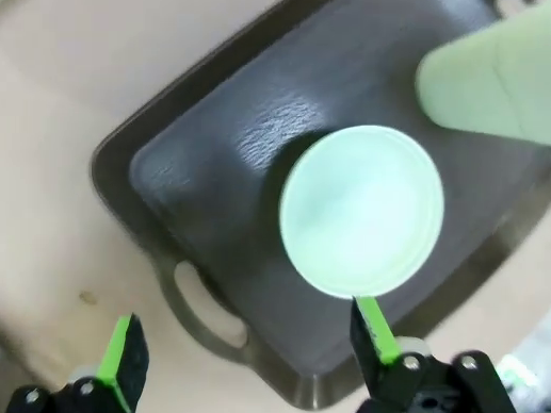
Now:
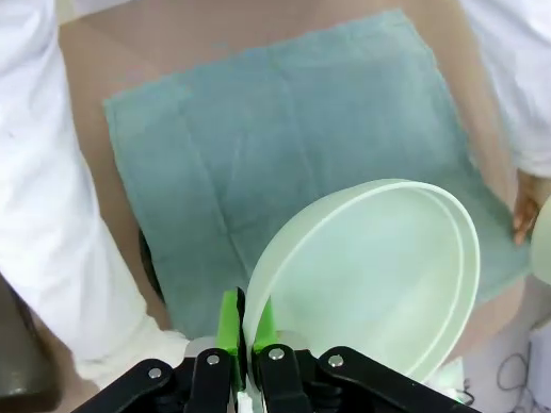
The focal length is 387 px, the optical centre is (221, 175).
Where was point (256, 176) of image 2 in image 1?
[320, 121]
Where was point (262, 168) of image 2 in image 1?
[325, 107]
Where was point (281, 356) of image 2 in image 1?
on the gripper
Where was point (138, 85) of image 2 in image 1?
[99, 49]
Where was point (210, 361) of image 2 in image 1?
on the gripper
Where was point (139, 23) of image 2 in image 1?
out of view
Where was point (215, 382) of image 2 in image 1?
on the gripper
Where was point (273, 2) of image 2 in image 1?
out of view
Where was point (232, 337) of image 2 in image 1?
on the gripper
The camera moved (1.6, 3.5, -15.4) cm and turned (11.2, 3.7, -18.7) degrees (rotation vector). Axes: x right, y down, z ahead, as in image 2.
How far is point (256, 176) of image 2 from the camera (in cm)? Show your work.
In image 1: (320, 121)
Lens distortion: small
With the camera's turn undone = (320, 121) rotated by (-11.2, -3.7, 18.7) degrees = (294, 226)
Parallax in y = 226 - 176 = 50 px
Pixels from centre = 226 - 175 = 51 px
Depth = (focal length × move down - pixels from centre × move ahead) / parallax = (387 × 3.5 - 51 × (-15.4)) / 50 = (1354.5 - (-785.4)) / 50 = 2139.9 / 50 = 42.8 cm
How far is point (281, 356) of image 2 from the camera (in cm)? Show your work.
In image 1: it moves with the camera, so can't triangulate
Depth by eye ≈ 9.9 cm
